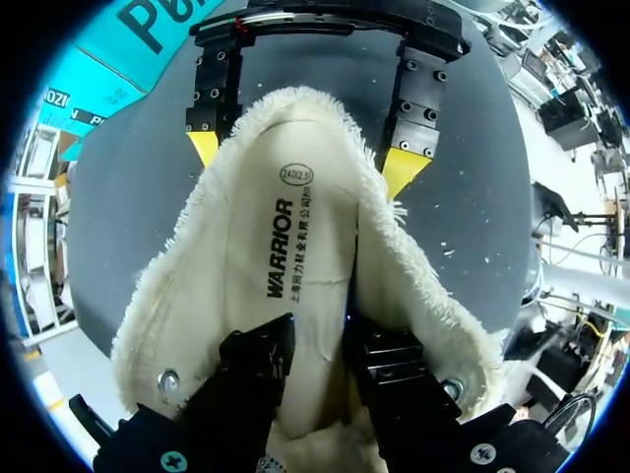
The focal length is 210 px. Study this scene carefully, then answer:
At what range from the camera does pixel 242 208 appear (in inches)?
4.08

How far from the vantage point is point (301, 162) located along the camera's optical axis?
0.104 meters

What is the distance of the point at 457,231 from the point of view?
123 millimetres

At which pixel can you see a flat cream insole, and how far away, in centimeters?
[285, 295], 10.4 centimeters

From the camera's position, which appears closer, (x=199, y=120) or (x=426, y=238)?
(x=199, y=120)

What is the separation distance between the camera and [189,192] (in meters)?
0.125

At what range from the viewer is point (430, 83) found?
60 millimetres

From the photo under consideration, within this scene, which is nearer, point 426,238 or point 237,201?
point 237,201

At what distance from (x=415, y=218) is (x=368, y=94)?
0.315 feet

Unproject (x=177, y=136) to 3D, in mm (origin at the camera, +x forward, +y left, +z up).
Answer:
(123, 117, 86)

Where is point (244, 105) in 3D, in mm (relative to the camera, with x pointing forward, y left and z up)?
(121, 56, 100)

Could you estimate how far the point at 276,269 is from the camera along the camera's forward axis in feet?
0.345

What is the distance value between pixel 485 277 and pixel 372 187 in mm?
122

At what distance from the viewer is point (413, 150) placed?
0.079m

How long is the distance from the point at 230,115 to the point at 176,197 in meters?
0.083

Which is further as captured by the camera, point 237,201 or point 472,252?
point 472,252

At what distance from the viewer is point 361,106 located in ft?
0.397

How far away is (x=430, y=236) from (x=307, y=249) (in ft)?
0.267
